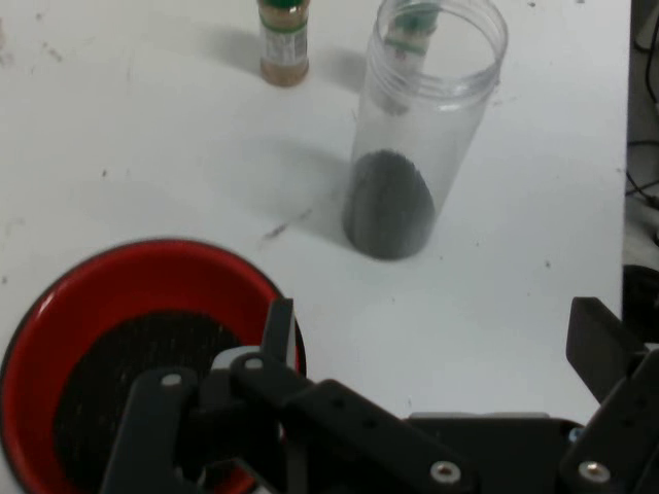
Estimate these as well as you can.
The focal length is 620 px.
<question>nearer the camera? the red bowl at <125, 268> or point <594, 432></question>
<answer>Point <594, 432>.</answer>
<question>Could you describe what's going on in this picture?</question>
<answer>A dark gripper reaches over a table, with one of its fingers by the rim of a round bowl that has something dark inside. Further back stand an open, see-through jar partly filled with dark material and small bottles with labels. Some cables are visible off the edge of the table.</answer>
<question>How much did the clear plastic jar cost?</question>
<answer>Can't tell from the photo.</answer>
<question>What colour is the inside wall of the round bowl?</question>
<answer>The inside wall of the bowl is red.</answer>
